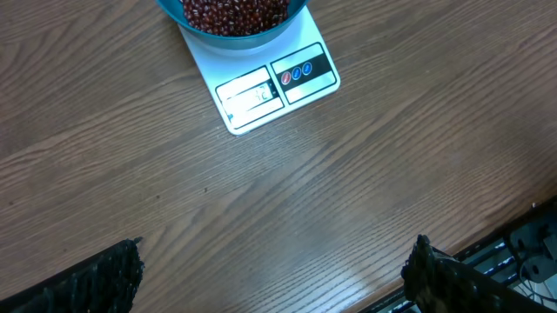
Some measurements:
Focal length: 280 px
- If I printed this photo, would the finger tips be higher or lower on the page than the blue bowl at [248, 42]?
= Lower.
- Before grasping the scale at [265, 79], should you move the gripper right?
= No.
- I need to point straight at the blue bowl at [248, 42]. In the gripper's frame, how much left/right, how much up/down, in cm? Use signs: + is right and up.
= -3.0, 5.2
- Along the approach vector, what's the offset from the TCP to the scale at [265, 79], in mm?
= 276
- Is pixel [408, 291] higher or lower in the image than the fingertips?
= Lower.
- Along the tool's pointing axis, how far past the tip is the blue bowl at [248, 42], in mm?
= 232
